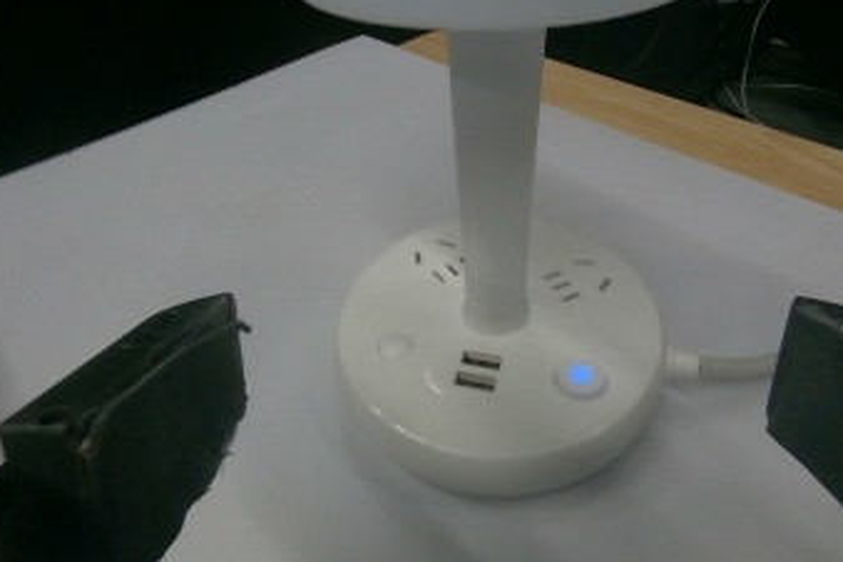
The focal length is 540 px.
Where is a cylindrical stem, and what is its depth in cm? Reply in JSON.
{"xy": [496, 55], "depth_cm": 12.2}
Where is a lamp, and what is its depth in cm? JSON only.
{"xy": [503, 346], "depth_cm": 18.1}
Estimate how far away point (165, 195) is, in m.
0.307
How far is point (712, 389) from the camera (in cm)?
19.9
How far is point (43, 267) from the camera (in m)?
0.268
